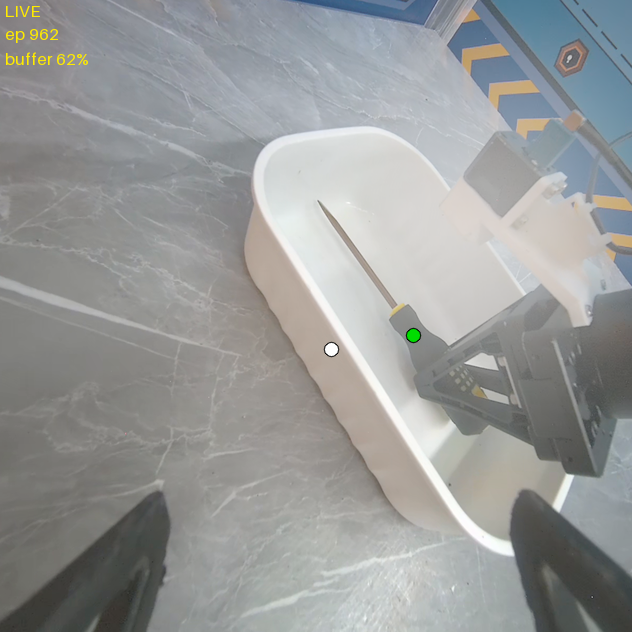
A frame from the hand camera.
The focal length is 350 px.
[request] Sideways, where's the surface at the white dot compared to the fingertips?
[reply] 0.3 inches to the left.
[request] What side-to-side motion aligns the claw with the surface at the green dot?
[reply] 2.0 inches to the right.
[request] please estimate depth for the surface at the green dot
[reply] About 10.2 inches.
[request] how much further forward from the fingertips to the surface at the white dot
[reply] About 3.8 inches.
